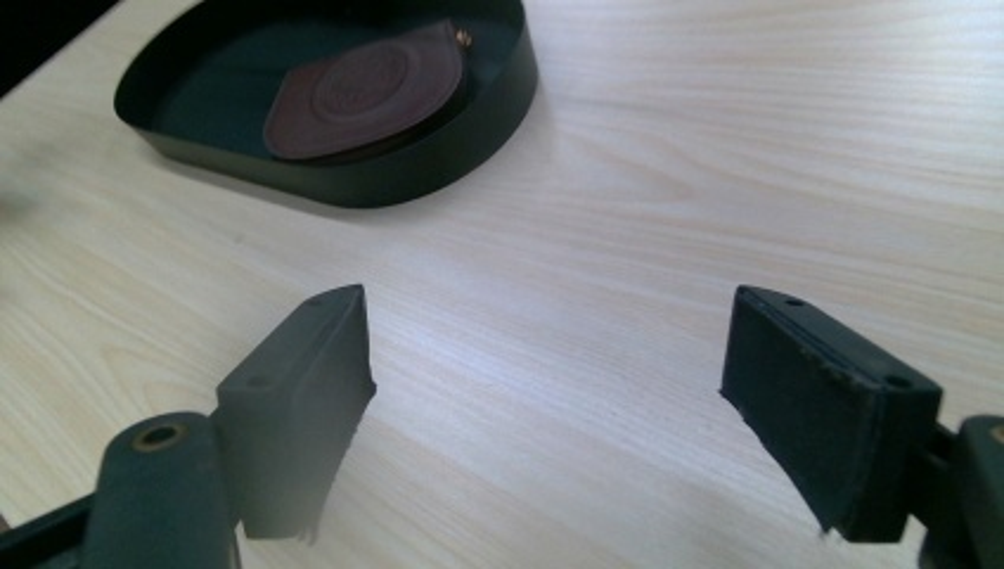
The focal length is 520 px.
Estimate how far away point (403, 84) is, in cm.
25.1
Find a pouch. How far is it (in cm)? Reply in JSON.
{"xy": [361, 100], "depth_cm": 25.3}
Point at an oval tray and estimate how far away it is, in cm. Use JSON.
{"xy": [391, 178], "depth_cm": 23.4}
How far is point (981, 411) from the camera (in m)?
0.144
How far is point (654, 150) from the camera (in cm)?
22.4
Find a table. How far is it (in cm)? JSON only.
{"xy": [661, 188], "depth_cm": 21.2}
